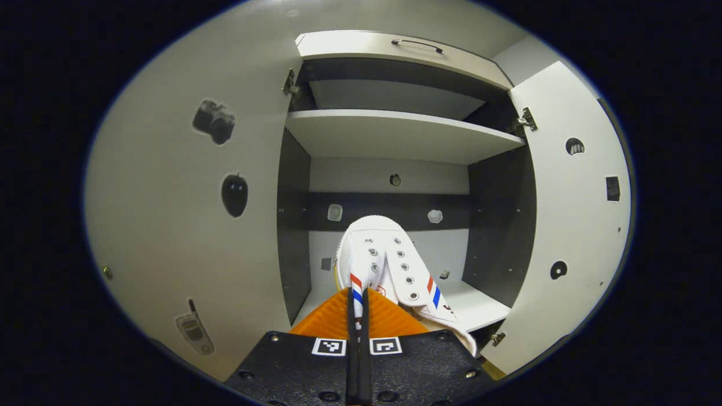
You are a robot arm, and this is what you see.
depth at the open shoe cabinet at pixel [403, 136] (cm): 32.9
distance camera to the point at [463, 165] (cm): 49.7
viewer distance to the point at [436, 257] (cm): 49.7
